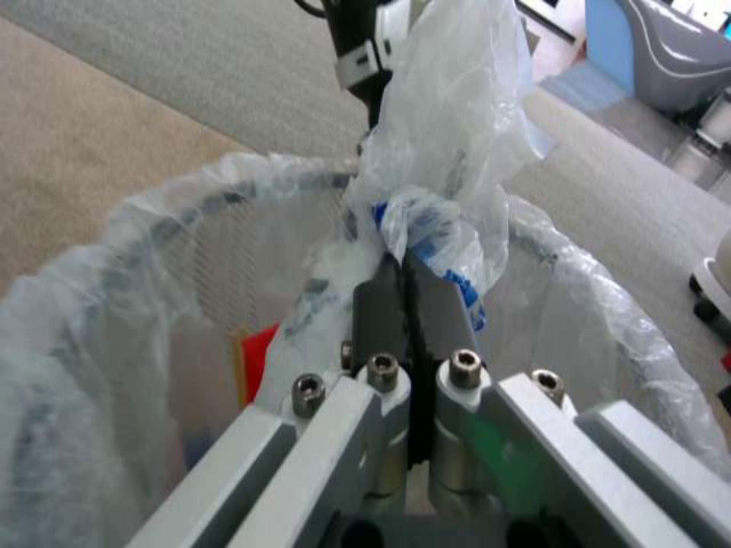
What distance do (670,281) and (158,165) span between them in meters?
1.857

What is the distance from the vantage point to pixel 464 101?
14.0cm

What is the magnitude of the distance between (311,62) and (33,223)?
864 mm

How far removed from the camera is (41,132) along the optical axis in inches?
23.21

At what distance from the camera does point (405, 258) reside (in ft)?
0.448

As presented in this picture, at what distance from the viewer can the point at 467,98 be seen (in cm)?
14.0

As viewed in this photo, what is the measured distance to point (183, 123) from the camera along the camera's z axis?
748 millimetres

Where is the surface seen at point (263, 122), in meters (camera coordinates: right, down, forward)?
(-0.250, -0.270, 0.879)

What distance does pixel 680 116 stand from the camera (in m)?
4.187

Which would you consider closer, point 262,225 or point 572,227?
point 262,225

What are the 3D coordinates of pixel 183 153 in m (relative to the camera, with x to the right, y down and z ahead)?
(-0.352, -0.172, 0.699)

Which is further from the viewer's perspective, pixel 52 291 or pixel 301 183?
pixel 301 183

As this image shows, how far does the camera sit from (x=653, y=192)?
7.048 ft

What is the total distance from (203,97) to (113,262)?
0.791m

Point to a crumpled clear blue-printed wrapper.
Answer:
(442,167)

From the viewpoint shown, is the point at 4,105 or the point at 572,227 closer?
the point at 4,105

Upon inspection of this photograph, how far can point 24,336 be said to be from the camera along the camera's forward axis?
0.435ft

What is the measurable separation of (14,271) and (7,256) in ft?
0.073
